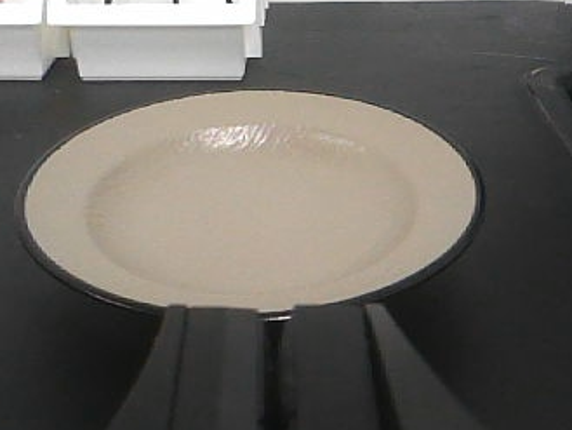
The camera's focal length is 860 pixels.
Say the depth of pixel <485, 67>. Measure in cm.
Roughly 68.6 cm from the viewpoint.

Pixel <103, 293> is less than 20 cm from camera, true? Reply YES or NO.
NO

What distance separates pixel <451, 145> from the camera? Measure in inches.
Depth: 17.8 in.

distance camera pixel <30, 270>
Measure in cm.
Pixel <30, 270> sits about 44.9 cm away.

